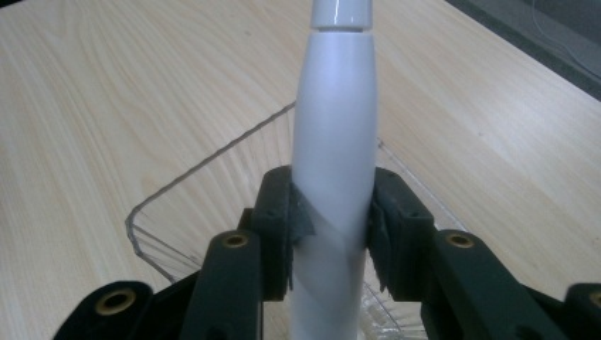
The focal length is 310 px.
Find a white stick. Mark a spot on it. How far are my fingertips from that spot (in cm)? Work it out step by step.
Where the fingertips would meet: pixel (324, 187), depth ≈ 11.2 cm
White stick: pixel (336, 101), depth ≈ 8.1 cm
Forward = object depth − fingertip depth = 8.1 − 11.2 = -3.1 cm
Right of the fingertips ≈ 0.1 cm
Down from the fingertips ≈ -2.4 cm
Straight-line distance = √(forward² + right² + down²) = √((-3.1)² + 0.1² + (-2.4)²) = 3.9 cm
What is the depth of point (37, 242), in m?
0.21
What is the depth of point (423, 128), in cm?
25.6
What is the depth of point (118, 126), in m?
0.26
